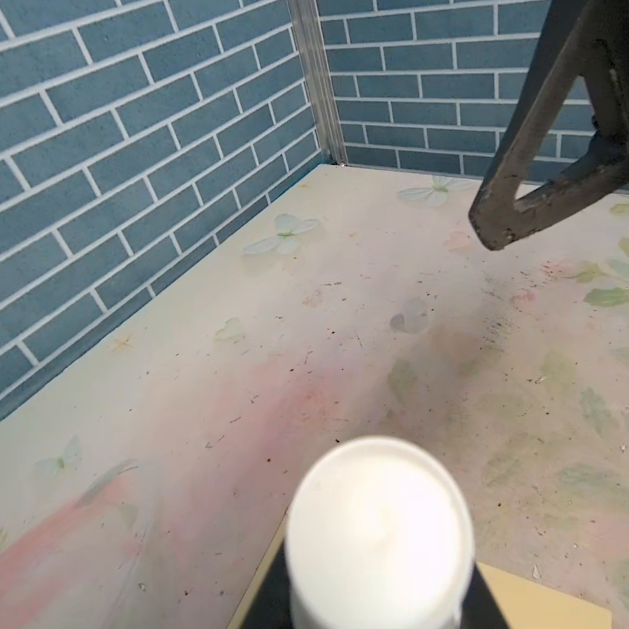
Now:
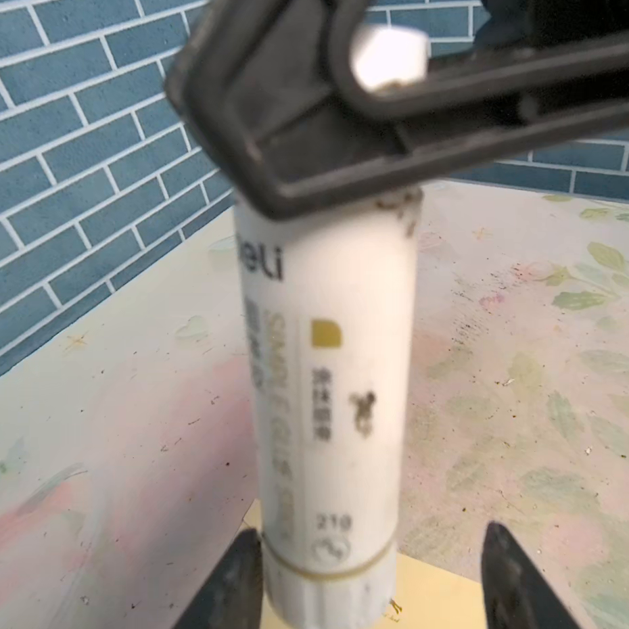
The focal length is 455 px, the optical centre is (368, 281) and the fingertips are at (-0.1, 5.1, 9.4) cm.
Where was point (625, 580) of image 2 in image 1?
out of view
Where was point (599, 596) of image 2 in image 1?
out of view
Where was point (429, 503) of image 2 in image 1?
[465, 498]
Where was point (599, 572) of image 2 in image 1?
out of view
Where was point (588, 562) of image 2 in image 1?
[624, 557]
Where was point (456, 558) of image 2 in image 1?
[491, 551]
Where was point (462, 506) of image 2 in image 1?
[497, 502]
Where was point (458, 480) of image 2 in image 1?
[493, 476]
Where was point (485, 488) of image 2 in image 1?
[520, 484]
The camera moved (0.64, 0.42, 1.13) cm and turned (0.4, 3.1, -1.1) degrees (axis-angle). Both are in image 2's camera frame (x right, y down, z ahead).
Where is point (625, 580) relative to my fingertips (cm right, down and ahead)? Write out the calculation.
In image 1: out of view, so can't triangulate
Depth ≈ 27.6 cm
Right of the camera ≈ 15.7 cm
Down from the camera ≈ 16.9 cm
From the fingertips = (right, down, depth) - fingertips = (15.7, 16.9, 27.6) - (-0.1, 5.1, 9.4) = (15.8, 11.8, 18.2) cm
Between the fingers? no
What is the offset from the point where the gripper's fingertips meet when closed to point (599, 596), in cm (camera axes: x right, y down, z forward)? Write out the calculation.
In image 1: out of view, so can't triangulate
Depth ≈ 27.2 cm
Right of the camera ≈ 13.9 cm
Down from the camera ≈ 17.5 cm
From the fingertips = (right, down, depth) - fingertips = (13.9, 17.5, 27.2) - (-0.1, 5.1, 9.4) = (14.0, 12.4, 17.8) cm
Between the fingers? no
